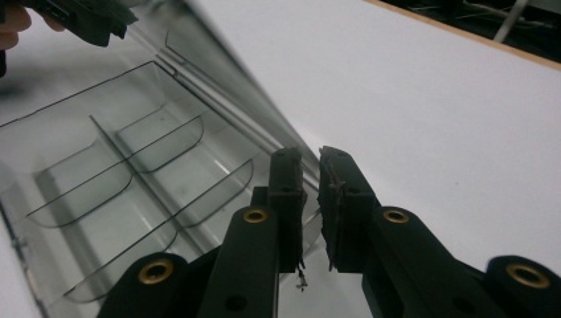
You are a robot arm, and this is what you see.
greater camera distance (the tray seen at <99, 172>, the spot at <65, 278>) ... the tray seen at <99, 172>
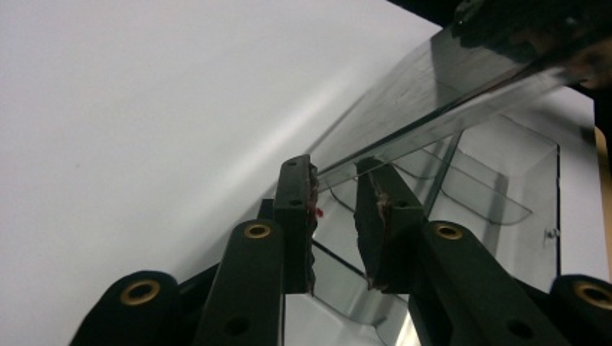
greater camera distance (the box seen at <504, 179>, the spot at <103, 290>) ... the box seen at <504, 179>
